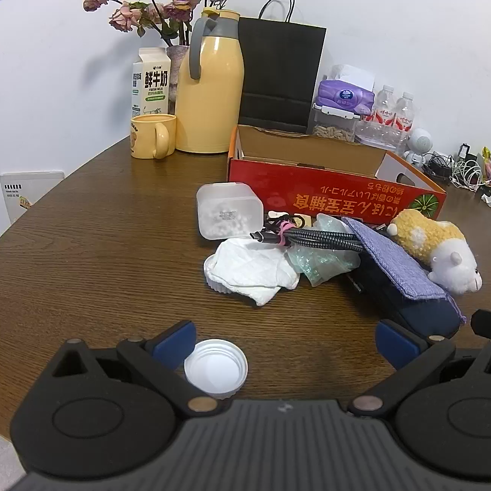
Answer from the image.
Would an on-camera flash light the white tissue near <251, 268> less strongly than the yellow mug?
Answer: no
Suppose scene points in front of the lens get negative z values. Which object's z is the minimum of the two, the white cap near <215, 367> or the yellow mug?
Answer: the yellow mug
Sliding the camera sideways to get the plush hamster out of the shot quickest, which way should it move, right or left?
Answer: left
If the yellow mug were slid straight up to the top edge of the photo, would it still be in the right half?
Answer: no
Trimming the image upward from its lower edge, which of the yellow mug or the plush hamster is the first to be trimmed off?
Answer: the plush hamster
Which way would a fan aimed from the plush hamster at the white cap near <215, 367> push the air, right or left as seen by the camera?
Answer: left
